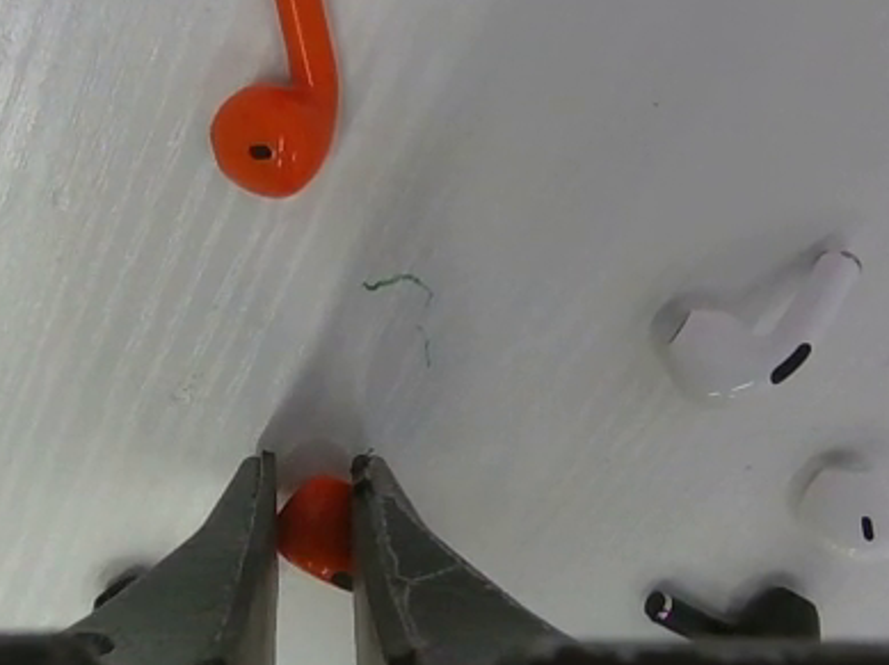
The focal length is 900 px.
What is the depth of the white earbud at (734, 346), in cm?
13.1
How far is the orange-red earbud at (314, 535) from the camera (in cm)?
15.0
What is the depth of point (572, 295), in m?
0.141
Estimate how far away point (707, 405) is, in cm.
15.1
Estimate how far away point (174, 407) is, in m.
0.146
